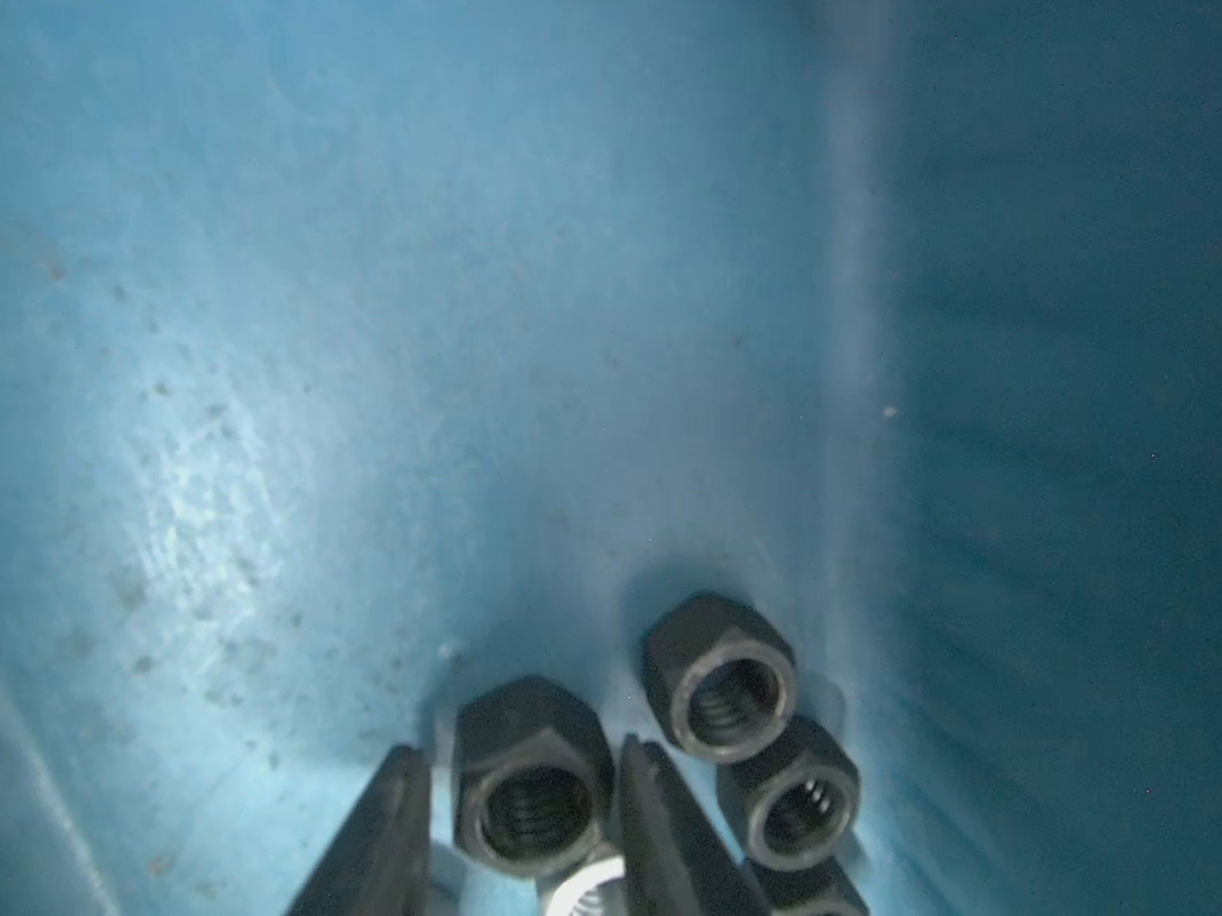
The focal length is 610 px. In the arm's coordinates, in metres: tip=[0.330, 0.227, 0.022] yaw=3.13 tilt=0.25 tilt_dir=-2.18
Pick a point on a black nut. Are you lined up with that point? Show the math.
Black nut: at (530, 781)
Spot straight below the gripper: (532, 757)
Error right in the picture ≈ -0.001 m
Error up in the picture ≈ -0.006 m
Picture right, in the arm's axes = (cos(yaw), sin(yaw)) = (cos(3.13), sin(3.13)) = (-1.000, 0.012)
Picture up, in the arm's axes = (-sin(yaw), cos(yaw)) = (-0.012, -1.000)
Move = error right · picture right + error up · picture up = -0.001 · (-1.000, 0.012) + (-0.006) · (-0.012, -1.000) = (0.001, 0.006) m
Goal = tip + move = (0.330, 0.227) + (0.001, 0.006) = (0.331, 0.233) m
Distance to move = √(0.001² + 0.006²) = 0.006 m
Lined up (within 0.02 m)? 0.006 < 0.02, so yes
